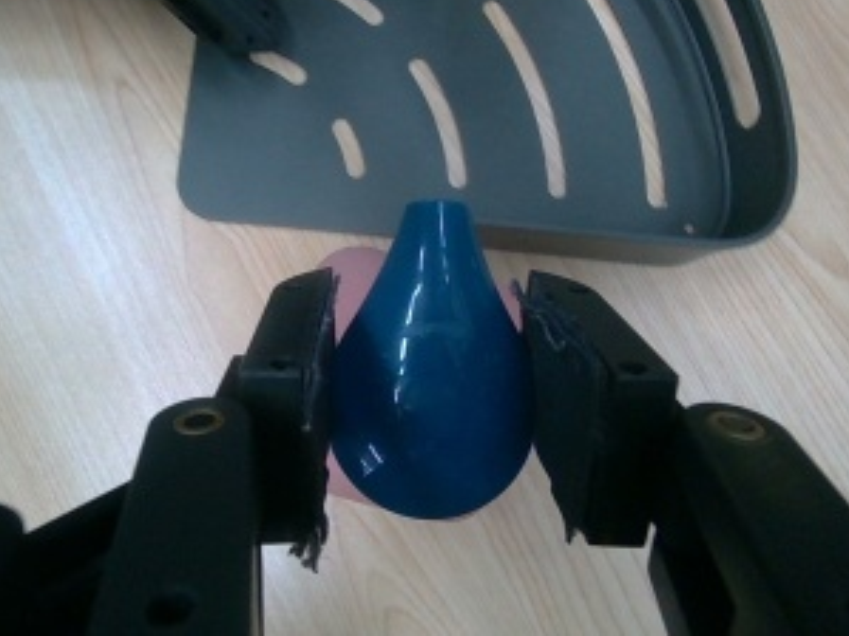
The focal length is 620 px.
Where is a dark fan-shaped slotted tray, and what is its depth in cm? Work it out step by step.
Position in the image: (677, 188)
Endpoints: (188, 107), (787, 107)
Apparent size = 787 − 188 = 599 px
Physical size ≈ 22.1 cm
Distance = focal length × physical size / apparent size = 620 × 22.1 / 599 = 22.9 cm
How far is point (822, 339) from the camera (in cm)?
24.4
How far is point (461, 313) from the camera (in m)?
0.096
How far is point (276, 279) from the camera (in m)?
0.242
